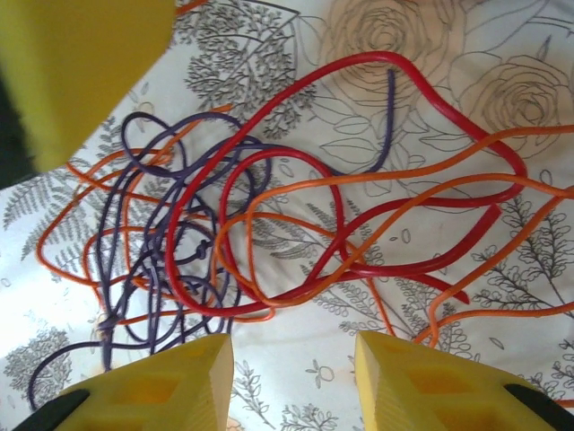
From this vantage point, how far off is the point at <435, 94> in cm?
The range from the camera to the point at <435, 94> is 9.6 centimetres.
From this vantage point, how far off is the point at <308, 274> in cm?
The range from the camera to the point at <308, 274> is 12.4 centimetres.
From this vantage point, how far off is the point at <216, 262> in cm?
The range from the camera to the point at <216, 262> is 13.4 centimetres.
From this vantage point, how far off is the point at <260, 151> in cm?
The range from the camera to the point at <260, 151> is 11.9 centimetres.
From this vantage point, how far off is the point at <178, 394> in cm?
The range from the camera to the point at <178, 394> is 6.2 centimetres.
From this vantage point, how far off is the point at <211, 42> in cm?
The range from the camera to the point at <211, 42> is 12.2 centimetres.
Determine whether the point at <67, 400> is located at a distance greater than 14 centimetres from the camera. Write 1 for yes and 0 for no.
0
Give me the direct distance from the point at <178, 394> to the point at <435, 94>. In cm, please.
The estimated distance from the point at <435, 94> to the point at <178, 394> is 9.5 centimetres.
